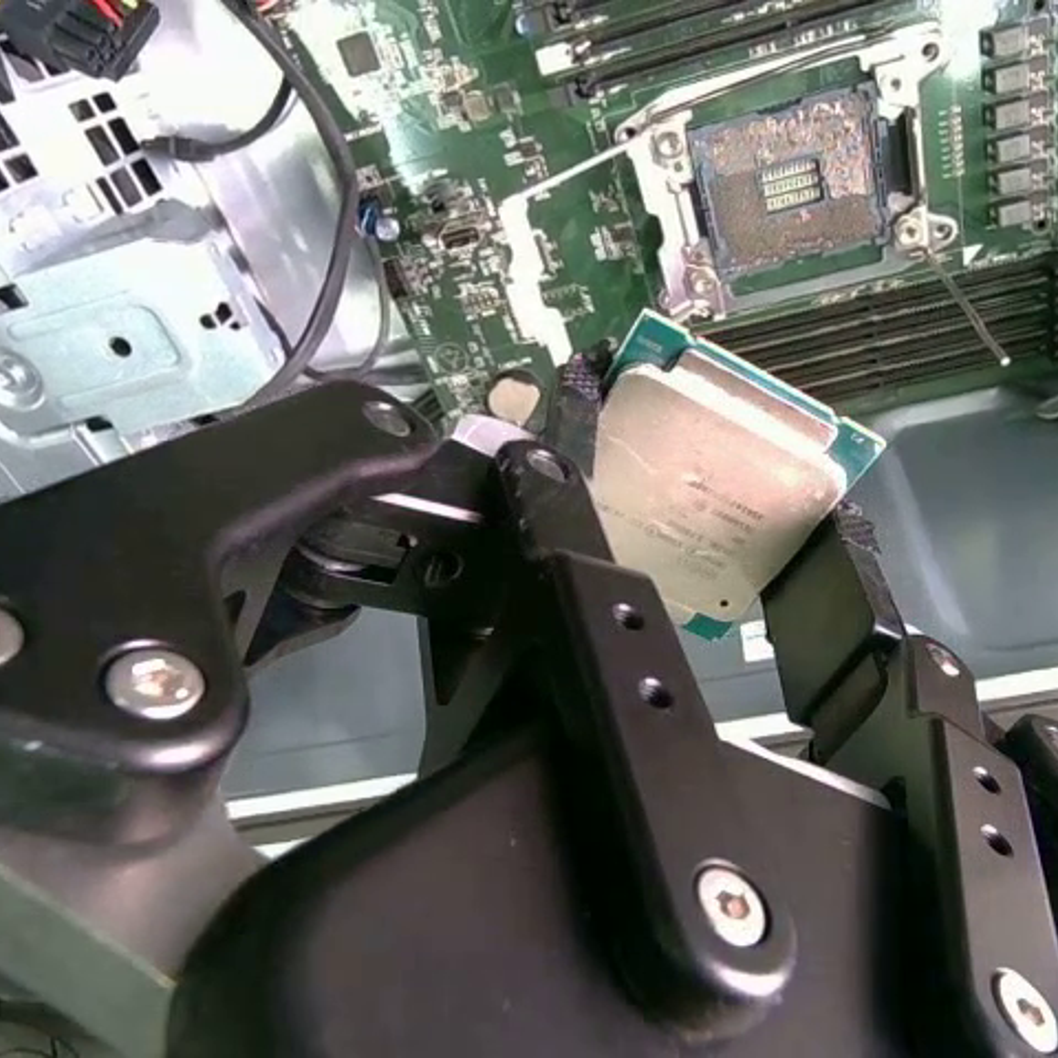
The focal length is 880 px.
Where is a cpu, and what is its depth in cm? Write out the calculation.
Position in the image: (715, 486)
Edges: (608, 385), (801, 546)
Size in the image = sqrt((801 - 608)**2 + (546 - 385)**2) = 251 px
Physical size ~ 4.3 cm
Distance = focal length * physical size / size in the image = 880 * 4.3 / 251 = 15.1 cm
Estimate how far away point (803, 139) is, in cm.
27.4
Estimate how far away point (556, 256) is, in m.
0.301
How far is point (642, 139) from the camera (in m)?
0.270
